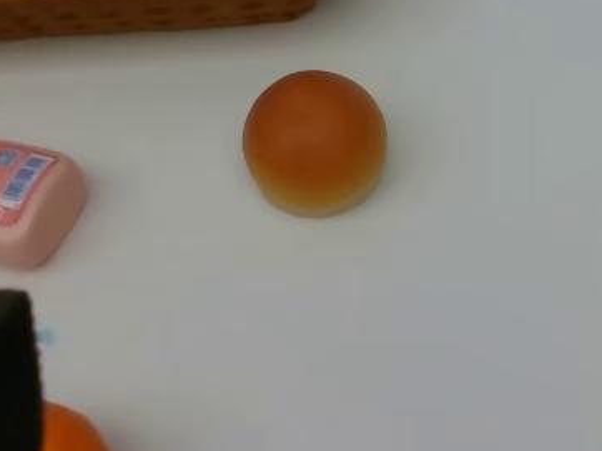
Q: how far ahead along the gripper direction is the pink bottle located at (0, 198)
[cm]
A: Approximately 27.6 cm
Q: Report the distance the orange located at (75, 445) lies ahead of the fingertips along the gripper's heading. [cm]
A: Approximately 16.0 cm
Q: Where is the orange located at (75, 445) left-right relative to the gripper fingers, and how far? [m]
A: 0.090 m left
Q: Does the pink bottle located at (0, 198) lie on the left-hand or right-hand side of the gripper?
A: Left
